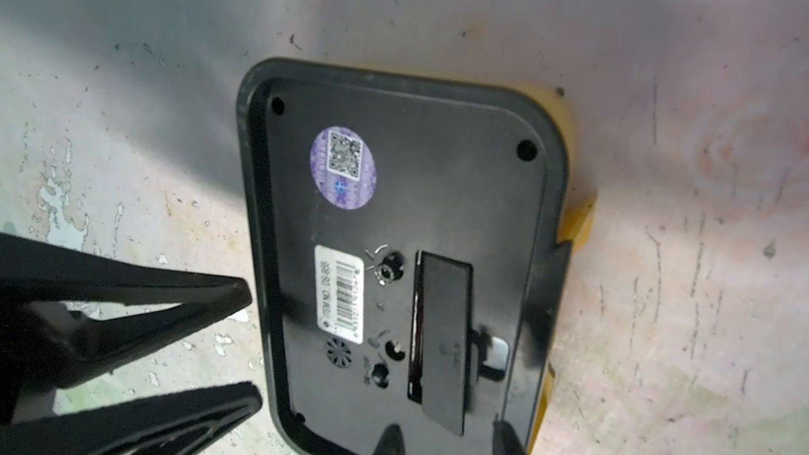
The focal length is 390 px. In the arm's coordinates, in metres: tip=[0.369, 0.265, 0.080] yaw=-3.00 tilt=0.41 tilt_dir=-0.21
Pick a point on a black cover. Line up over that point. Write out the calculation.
Black cover: at (440, 333)
Going straight down, the gripper lands at: (478, 358)
Offset right in the picture: about -0.012 m
Offset up in the picture: about 0.005 m
Picture right, in the arm's axes = (cos(yaw), sin(yaw)) = (cos(-3.00), sin(-3.00)) = (-0.990, -0.141)
Picture up, in the arm's axes = (-sin(yaw), cos(yaw)) = (0.141, -0.990)
Move = offset right * picture right + offset up * picture up = -0.012 * (-0.990, -0.141) + 0.005 * (0.141, -0.990) = (0.013, -0.003) m
Goal = tip + move = (0.369, 0.265) + (0.013, -0.003) = (0.382, 0.262) m
Distance to move = sqrt(0.013^2 + (-0.003)^2) = 0.013 m
Lined up already (within 0.02 m)? 0.013 < 0.02, so yes
